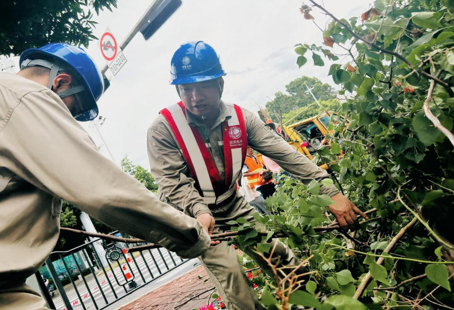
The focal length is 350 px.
### How about the long-sleeved work shirt near [180, 172], does it exceed 0.9 m across? Reply YES or NO.
NO.

### Before I pick it up, is the white reflective stripe near [194, 153] wider than 0.02 m? Reply YES or NO.
YES.

### Estimate depth: the reflective safety vest near [204, 155]. No need to be exact. Reply in plain English.
I'd say 1.7 m.

